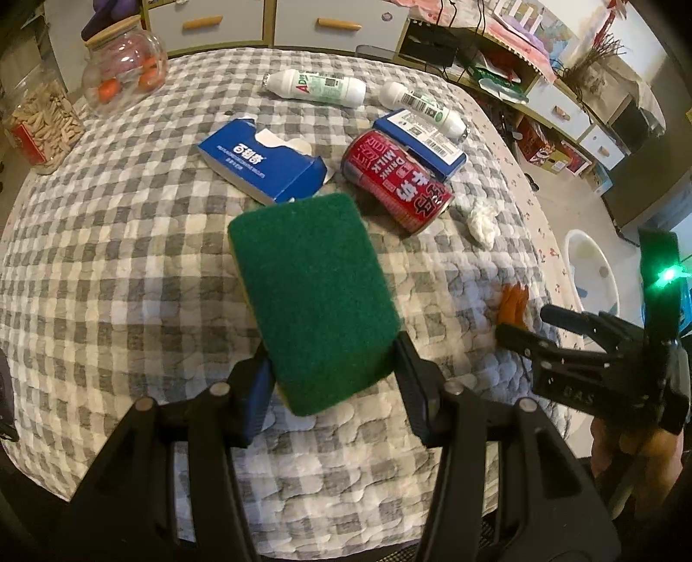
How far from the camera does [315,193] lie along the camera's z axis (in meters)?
0.212

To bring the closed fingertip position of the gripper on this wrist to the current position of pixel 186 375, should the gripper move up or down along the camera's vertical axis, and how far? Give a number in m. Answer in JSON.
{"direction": "down", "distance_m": 0.030}

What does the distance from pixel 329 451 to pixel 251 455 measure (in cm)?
4.9

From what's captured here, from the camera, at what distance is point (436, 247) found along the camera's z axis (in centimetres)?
21.1

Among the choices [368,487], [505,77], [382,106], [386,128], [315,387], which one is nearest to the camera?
[315,387]

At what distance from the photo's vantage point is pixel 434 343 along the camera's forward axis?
0.178 meters

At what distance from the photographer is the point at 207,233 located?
177mm

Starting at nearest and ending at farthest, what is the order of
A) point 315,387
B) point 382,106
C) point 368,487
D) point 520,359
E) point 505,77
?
point 315,387 < point 368,487 < point 520,359 < point 382,106 < point 505,77

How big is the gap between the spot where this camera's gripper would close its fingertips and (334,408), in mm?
55

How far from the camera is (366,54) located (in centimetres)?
58.5

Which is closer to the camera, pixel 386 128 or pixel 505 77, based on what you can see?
pixel 386 128

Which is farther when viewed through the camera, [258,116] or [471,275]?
[258,116]

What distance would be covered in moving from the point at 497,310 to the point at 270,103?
315 millimetres

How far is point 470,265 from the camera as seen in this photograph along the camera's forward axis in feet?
0.689

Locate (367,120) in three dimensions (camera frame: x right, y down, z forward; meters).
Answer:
(0.037, -0.170, 0.264)

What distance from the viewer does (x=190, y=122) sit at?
0.219m

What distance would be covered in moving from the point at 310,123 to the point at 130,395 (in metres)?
0.289

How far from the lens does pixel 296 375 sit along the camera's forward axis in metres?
0.094

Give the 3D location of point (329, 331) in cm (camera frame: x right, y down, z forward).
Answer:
(-0.2, 2.3, 9.9)

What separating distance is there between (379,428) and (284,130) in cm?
27.0

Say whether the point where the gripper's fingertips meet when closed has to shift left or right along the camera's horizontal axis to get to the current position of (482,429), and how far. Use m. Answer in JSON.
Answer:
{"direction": "right", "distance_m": 0.040}

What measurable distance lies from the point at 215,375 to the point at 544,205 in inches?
44.70

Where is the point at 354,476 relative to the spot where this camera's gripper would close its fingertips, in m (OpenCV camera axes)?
(0.012, 0.096, 0.002)

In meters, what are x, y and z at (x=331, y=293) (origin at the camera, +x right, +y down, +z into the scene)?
(-0.001, 0.008, 0.102)

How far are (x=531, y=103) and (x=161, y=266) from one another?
1.212 m

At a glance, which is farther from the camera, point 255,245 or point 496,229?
point 496,229

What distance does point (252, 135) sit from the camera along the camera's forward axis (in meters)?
0.195
